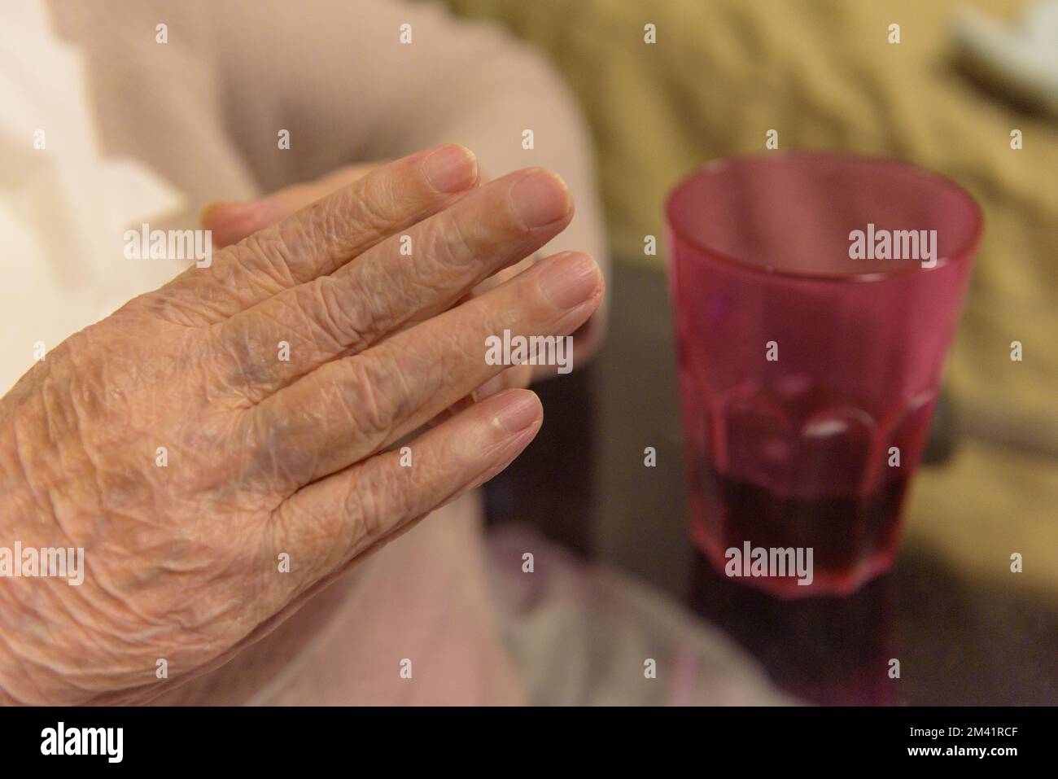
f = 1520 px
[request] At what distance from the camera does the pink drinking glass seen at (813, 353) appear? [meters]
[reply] 0.393
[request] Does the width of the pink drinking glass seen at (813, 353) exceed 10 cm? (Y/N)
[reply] N
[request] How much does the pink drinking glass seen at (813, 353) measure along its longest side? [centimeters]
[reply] 12.0
